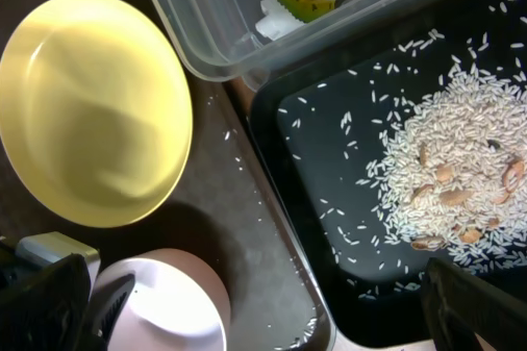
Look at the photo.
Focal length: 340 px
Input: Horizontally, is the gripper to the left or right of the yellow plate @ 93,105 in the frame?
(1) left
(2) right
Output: 2
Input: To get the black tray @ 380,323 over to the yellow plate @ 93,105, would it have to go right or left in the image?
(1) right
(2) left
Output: 2
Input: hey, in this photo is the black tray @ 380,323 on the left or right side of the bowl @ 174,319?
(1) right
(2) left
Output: 1
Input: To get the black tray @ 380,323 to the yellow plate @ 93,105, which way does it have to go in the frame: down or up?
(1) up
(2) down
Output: 1
